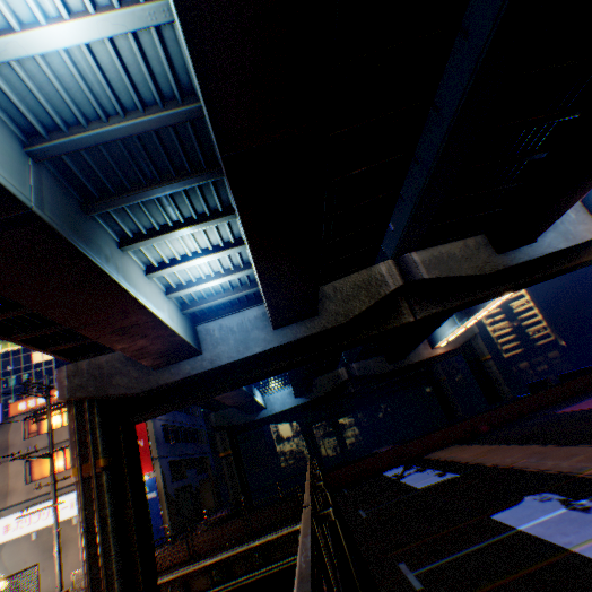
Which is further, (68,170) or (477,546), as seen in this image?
(68,170)

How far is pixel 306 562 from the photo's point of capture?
1676 mm

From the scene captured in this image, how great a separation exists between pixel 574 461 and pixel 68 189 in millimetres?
14068

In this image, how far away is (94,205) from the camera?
8.13 m

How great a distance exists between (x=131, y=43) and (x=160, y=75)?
709 millimetres

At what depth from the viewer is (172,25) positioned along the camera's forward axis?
580 cm

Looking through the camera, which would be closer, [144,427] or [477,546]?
[477,546]

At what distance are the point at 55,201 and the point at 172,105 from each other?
295 centimetres

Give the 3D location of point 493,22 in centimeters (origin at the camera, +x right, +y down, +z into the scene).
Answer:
(503, -701, 906)

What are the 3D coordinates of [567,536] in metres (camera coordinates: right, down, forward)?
(4.41, 3.89, 5.96)

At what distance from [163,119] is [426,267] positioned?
13596 millimetres

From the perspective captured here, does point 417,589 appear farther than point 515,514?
No

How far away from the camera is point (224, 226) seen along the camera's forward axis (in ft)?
36.3

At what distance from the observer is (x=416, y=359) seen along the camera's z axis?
41.5 m

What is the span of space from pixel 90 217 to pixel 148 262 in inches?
120

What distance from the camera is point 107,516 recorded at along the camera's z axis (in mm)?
14240

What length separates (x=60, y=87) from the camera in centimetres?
596

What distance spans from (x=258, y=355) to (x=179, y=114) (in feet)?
36.7

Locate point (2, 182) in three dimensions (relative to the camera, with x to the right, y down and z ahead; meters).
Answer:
(-4.54, -1.76, 5.56)

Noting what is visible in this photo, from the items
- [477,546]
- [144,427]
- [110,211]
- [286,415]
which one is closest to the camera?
[477,546]

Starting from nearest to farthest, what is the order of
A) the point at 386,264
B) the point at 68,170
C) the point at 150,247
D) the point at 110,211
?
the point at 68,170, the point at 110,211, the point at 150,247, the point at 386,264

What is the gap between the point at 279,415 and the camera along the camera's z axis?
41.1 metres

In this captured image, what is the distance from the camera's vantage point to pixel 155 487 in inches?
1057
